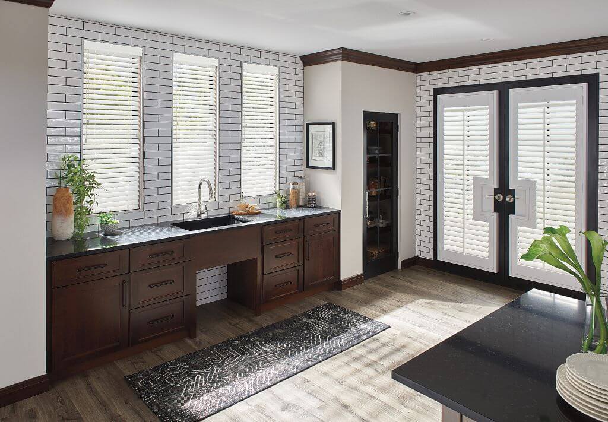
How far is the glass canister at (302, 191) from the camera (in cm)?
554.3
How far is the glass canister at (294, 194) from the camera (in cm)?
546.5
